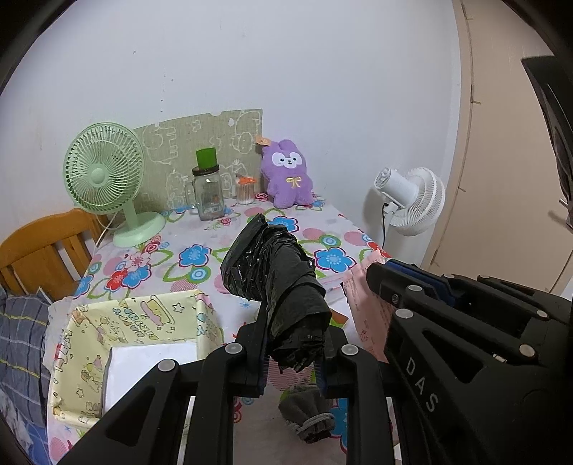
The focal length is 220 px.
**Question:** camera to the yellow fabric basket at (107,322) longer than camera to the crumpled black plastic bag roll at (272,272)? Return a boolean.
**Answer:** True

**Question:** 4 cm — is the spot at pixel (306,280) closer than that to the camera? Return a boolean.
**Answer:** False

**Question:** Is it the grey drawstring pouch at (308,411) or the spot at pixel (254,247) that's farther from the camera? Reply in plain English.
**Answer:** It would be the grey drawstring pouch at (308,411).

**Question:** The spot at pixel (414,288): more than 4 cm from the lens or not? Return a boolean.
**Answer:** True

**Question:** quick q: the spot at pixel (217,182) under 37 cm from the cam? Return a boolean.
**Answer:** False

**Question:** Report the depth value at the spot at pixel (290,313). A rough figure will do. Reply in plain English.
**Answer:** Roughly 8 cm.

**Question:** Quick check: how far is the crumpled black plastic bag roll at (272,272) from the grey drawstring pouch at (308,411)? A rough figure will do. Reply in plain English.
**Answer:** The distance is about 17 cm.

